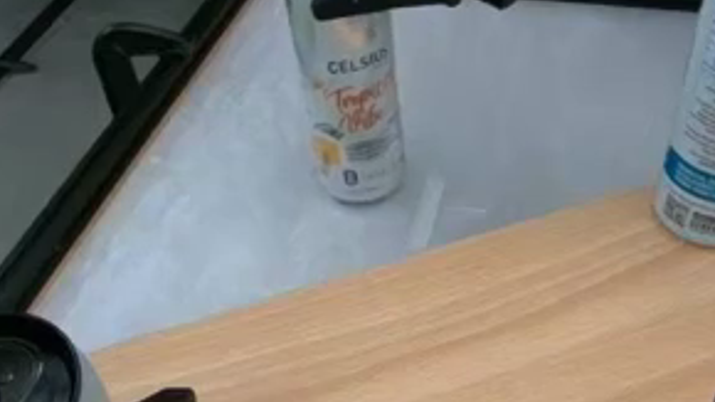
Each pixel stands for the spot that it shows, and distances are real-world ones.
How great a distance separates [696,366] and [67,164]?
1885 millimetres

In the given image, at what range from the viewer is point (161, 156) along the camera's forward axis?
581 mm

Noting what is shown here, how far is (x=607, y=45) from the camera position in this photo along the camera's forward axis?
64.6cm

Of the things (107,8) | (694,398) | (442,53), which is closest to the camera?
(694,398)

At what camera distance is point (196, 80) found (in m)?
0.649

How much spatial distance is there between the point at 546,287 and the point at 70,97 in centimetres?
206.7

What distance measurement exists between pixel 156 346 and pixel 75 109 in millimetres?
1946

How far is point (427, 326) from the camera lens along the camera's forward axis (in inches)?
15.24

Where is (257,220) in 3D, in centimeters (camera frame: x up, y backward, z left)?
(-1.4, -52.3, 6.5)

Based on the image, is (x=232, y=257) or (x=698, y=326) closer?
(x=698, y=326)

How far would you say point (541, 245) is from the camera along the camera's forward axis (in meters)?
0.421

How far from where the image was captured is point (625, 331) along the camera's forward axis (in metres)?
0.375

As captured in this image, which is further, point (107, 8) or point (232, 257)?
point (107, 8)

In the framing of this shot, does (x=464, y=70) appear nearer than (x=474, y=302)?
No

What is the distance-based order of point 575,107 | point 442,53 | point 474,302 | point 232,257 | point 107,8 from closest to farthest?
point 474,302, point 232,257, point 575,107, point 442,53, point 107,8

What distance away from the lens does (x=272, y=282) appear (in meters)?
0.482

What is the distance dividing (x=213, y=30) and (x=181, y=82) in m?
0.071

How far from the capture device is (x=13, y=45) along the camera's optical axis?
2.469m

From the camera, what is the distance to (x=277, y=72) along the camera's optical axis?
2.132ft

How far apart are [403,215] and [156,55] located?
0.890 feet

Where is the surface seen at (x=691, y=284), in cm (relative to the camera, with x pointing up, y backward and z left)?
(-4.2, -39.2, -16.7)

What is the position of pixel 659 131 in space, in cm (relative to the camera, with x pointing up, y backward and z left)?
(4.7, -55.9, -21.1)

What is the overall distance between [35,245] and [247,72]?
230 mm
